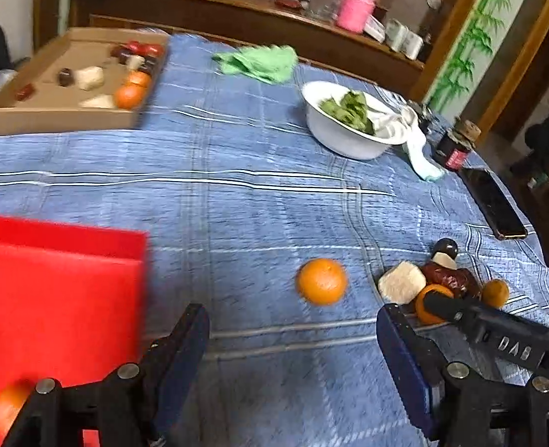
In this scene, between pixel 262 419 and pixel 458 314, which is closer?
pixel 262 419

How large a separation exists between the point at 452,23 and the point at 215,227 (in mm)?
826

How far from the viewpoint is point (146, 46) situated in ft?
1.373

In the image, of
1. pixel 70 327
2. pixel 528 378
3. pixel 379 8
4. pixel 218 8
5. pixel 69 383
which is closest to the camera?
pixel 69 383

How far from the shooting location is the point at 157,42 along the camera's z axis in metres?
0.439

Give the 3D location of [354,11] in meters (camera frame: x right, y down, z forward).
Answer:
(0.196, -0.548, 0.638)

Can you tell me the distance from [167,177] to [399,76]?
2.434 ft

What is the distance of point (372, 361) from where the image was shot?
20.3 cm

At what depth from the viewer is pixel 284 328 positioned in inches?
8.06

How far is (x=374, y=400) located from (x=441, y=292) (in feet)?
0.315

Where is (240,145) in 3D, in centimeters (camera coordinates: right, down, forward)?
(-3.8, -8.6, 33.0)

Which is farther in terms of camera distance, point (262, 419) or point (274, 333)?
point (274, 333)

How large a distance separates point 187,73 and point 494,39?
938mm

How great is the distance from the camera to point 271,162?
0.319 metres

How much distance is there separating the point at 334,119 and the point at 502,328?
27.0cm

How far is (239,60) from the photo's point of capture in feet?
1.527

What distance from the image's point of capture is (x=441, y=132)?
50.7 cm

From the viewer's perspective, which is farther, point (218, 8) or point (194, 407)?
point (218, 8)

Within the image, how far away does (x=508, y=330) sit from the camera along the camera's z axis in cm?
13.3

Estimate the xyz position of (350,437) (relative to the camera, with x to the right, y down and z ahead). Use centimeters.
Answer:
(4.7, 13.8, 16.0)

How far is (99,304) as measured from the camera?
0.177 meters

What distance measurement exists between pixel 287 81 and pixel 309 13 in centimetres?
39.9

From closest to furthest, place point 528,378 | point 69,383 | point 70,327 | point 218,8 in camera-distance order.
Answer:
1. point 69,383
2. point 70,327
3. point 528,378
4. point 218,8
